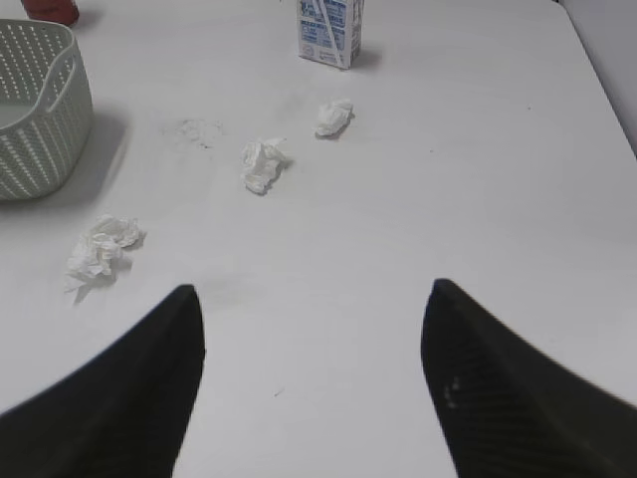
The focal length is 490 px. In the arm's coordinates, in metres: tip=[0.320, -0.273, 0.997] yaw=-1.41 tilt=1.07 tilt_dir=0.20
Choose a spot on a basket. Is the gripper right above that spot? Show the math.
Basket: pixel (45, 94)
Spot straight below the gripper: (337, 476)
Gap right in the picture ≈ -0.201 m
Gap up in the picture ≈ 0.241 m
Picture right, in the arm's axes = (cos(yaw), sin(yaw)) = (cos(-1.41), sin(-1.41)) = (0.160, -0.987)
Picture up, in the arm's axes = (-sin(yaw), cos(yaw)) = (0.987, 0.160)
Move = gap right × picture right + gap up × picture up = -0.201 × (0.160, -0.987) + 0.241 × (0.987, 0.160) = (0.206, 0.237) m
New position = tip + move = (0.320, -0.273) + (0.206, 0.237) = (0.526, -0.036) m
Length of the move = √(0.206² + 0.237²) = 0.314 m
Lined up (within 0.02 m)? 0.314 ≥ 0.02, so no
